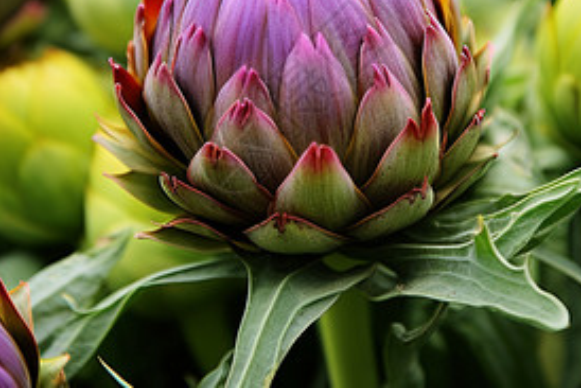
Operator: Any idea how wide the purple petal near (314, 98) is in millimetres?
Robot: 19
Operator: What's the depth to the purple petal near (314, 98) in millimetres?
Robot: 421
